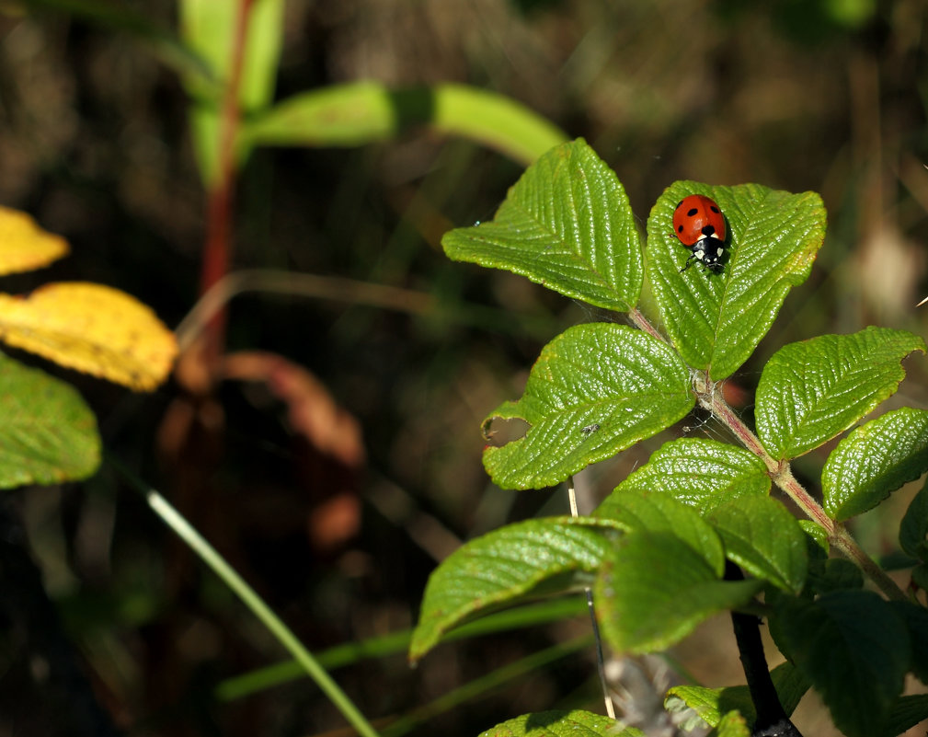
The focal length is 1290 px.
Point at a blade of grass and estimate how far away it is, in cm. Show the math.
Pixel: (395, 647)
Opposite edges: (214, 692), (582, 603)
Size in pixels = √((582 − 214)² + (692 − 603)²) = 379 px
Real size ≈ 5.4 cm
Depth = focal length × real size ÷ size in pixels = 1290 × 5.4 ÷ 379 = 18.4 cm
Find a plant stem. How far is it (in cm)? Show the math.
Pixel: (593, 614)
Opposite edges: (569, 478), (610, 718)
Size in pixels = √((610 − 569)² + (718 − 478)²) = 243 px
Real size ≈ 2.5 cm
Depth = focal length × real size ÷ size in pixels = 1290 × 2.5 ÷ 243 = 13.3 cm
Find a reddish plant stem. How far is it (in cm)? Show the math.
Pixel: (796, 490)
Opposite edges: (694, 383), (900, 600)
Size in pixels = √((900 − 694)² + (600 − 383)²) = 299 px
Real size ≈ 2.7 cm
Depth = focal length × real size ÷ size in pixels = 1290 × 2.7 ÷ 299 = 11.6 cm
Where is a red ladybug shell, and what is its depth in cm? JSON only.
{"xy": [698, 220], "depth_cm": 13.2}
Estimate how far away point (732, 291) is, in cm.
12.2
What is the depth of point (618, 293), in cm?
12.3
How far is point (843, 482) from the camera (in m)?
0.12
